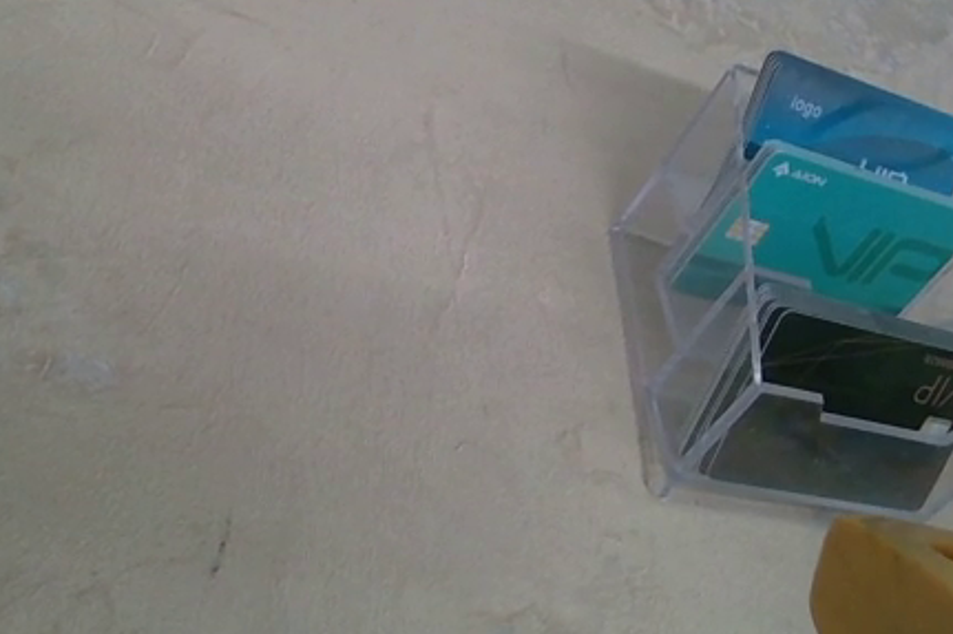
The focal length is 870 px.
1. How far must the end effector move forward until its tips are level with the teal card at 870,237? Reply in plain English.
To be level with the teal card at 870,237, the gripper must still advance 6.8 inches.
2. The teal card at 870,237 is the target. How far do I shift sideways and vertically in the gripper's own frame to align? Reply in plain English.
In gripper coordinates, pointing the fingers straight at the teal card at 870,237 calls for a shift of 6.0 inches right and 1.6 inches down.
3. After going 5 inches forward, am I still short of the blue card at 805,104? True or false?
true
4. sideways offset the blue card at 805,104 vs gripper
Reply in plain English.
The arm's lateral step to align the jaws with the blue card at 805,104 is 5.1 inches right.
